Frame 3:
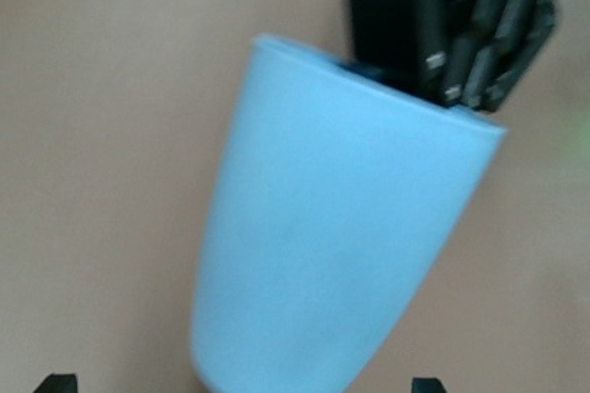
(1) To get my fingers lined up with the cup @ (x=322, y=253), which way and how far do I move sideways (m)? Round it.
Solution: right: 0.03 metres
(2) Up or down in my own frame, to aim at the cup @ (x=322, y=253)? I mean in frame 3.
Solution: up
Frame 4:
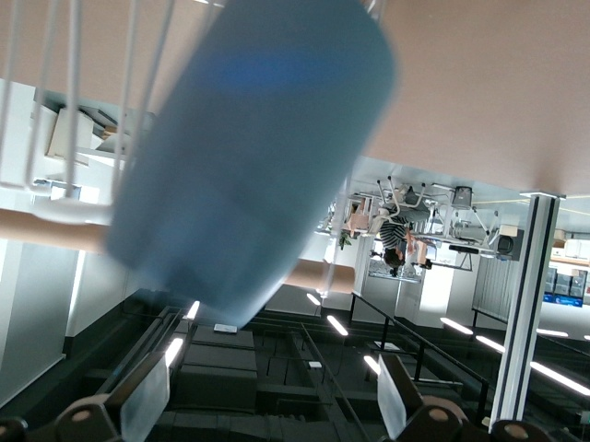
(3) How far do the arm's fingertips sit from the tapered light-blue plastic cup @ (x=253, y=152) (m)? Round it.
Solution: about 0.10 metres
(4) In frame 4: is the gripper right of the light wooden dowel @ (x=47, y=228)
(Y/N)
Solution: Y
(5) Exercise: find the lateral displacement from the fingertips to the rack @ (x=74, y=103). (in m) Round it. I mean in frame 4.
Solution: left: 0.22 metres
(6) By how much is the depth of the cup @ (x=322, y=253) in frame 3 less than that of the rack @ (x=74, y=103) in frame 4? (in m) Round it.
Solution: 0.13 metres
